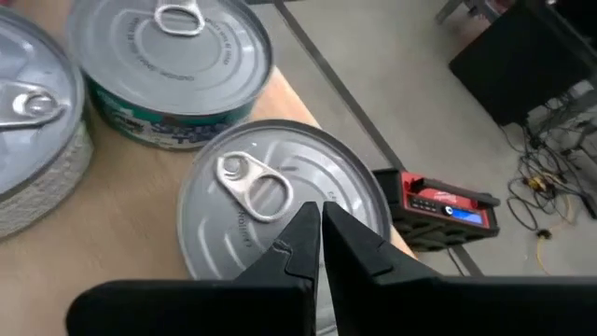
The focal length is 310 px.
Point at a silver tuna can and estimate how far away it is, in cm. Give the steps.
Position in the image: (177, 66)
Edge pixels: (87, 74), (269, 74)
Span in the image = 269 - 87 = 182 px
Actual span ≈ 7.1 cm
Distance from the camera = focal length * actual span / span in the image = 310 * 7.1 / 182 = 12.1 cm
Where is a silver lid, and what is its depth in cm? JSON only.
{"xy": [40, 78], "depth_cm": 10.3}
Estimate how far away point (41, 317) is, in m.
0.099
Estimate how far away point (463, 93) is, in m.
2.087
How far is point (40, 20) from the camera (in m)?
0.145
